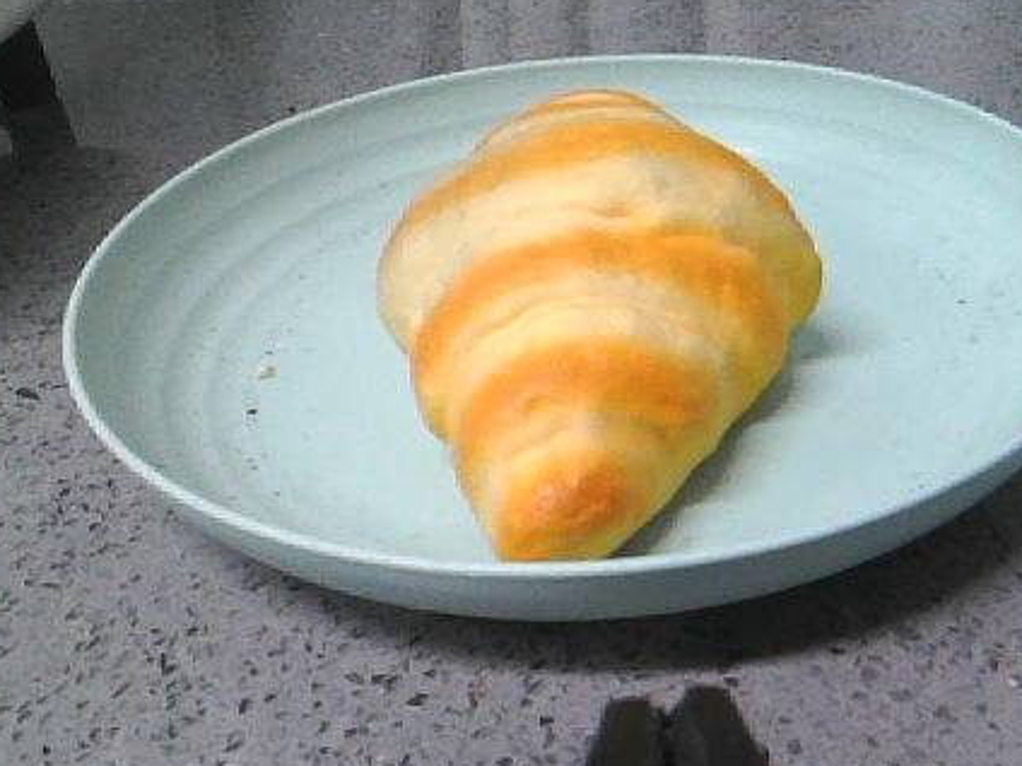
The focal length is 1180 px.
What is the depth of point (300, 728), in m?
0.175
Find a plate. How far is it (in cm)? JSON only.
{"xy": [235, 367], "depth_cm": 24.5}
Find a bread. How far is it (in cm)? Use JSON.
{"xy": [598, 285], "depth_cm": 19.6}
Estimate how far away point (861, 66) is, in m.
0.380
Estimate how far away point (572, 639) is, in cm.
18.7
